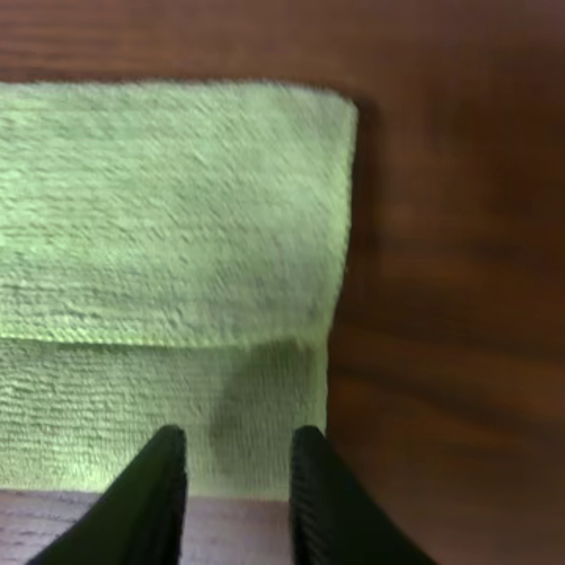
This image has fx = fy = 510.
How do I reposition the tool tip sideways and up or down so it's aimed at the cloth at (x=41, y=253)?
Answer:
5.0 cm left, 2.3 cm up
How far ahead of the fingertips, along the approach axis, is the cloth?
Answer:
About 4.9 cm
